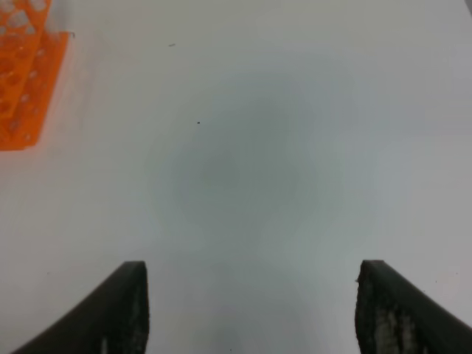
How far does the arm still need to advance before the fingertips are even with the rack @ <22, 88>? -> around 12.7in
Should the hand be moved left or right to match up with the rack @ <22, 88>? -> left
